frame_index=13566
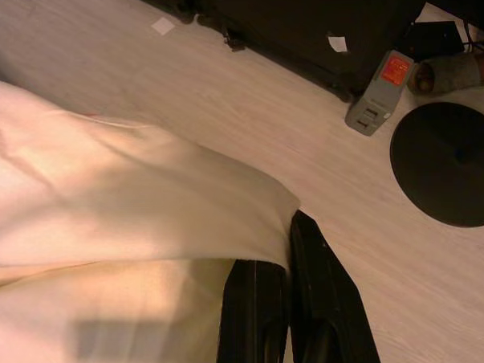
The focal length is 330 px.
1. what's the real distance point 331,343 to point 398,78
76.8 cm.
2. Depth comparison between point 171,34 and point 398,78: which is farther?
Point 171,34.
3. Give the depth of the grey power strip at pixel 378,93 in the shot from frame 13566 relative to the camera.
69.8 cm.
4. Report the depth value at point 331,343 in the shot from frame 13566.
6.3 cm.
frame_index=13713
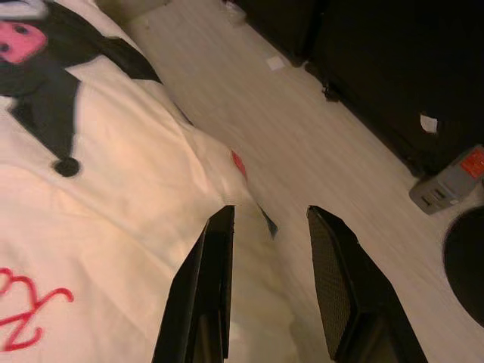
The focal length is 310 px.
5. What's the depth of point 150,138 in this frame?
24.1 cm.
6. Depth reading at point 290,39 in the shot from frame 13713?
85.0 cm.
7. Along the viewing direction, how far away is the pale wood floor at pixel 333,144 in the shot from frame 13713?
88.0 cm.
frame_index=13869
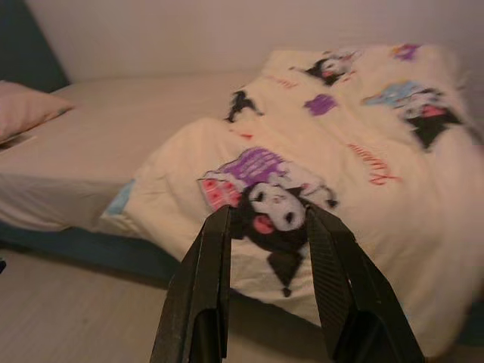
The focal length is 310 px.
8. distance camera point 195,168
63.5 cm.
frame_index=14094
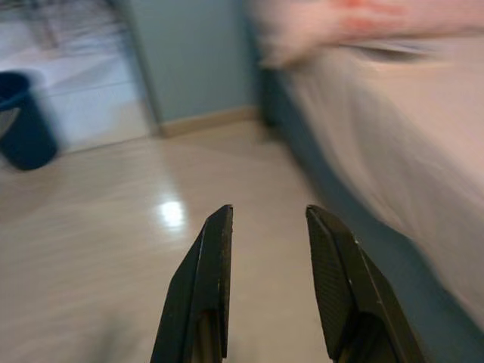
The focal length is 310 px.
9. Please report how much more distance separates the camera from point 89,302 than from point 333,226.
76.1 cm.
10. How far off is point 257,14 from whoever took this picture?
87.8 cm.
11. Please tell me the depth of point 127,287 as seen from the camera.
86.8 cm.
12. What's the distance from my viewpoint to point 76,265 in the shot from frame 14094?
91.1 cm.
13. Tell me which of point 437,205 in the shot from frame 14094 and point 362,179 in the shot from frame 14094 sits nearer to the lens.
Point 437,205 in the shot from frame 14094.
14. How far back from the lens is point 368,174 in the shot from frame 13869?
54.6 cm.
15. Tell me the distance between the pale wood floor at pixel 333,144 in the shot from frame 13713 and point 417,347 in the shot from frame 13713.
86.0 cm.
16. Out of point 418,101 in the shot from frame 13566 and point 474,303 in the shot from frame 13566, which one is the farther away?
Point 418,101 in the shot from frame 13566.
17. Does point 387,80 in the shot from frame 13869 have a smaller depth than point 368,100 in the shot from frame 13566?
No.
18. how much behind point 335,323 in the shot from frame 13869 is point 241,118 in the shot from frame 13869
73.1 cm.
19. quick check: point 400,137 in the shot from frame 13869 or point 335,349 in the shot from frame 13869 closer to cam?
Point 335,349 in the shot from frame 13869.
